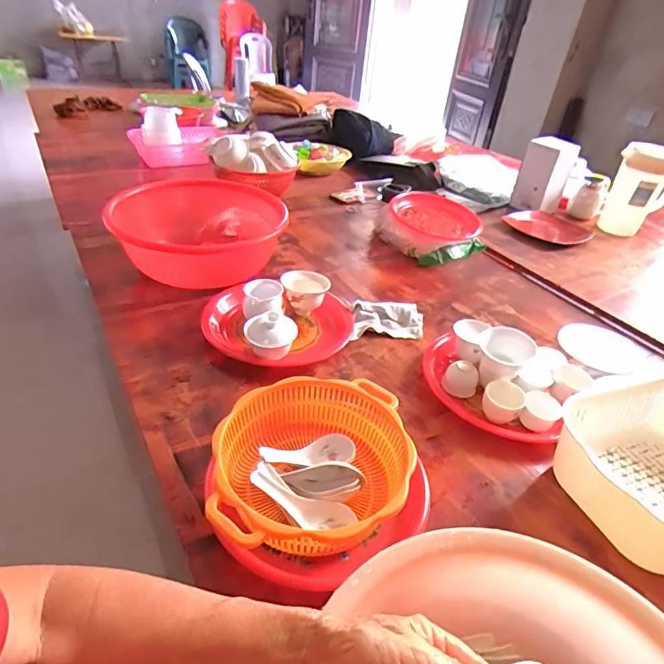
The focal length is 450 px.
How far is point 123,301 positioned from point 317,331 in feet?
1.22

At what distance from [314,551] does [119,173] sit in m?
1.43

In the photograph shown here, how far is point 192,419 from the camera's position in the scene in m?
0.62

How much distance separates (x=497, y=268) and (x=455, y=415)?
57.6 cm

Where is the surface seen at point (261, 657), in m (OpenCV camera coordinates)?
(-0.045, 0.208, 0.279)

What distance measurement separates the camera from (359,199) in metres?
1.37

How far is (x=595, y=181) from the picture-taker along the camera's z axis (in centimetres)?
140.3

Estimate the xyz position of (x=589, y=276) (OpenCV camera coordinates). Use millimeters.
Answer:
(613, -132, 1078)

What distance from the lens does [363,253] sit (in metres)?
1.14

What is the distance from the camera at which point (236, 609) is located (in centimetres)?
29.4

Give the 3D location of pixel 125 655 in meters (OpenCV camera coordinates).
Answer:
(-0.129, 0.201, 0.273)

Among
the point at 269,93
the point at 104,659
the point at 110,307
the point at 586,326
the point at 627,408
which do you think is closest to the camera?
the point at 104,659

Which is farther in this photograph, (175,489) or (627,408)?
(627,408)

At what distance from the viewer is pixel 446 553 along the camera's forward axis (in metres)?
0.39

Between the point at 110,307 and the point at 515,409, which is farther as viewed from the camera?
the point at 110,307

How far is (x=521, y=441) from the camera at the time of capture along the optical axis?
2.046 ft

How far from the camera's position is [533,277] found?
3.594ft

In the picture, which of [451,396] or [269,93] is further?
[269,93]

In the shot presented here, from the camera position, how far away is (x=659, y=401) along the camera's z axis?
0.68 meters

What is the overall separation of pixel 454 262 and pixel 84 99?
78.56 inches

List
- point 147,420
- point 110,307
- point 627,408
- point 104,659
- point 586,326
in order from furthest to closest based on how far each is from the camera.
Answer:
1. point 586,326
2. point 110,307
3. point 627,408
4. point 147,420
5. point 104,659

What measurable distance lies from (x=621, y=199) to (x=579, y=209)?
0.13 meters

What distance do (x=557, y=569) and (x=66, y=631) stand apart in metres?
0.38
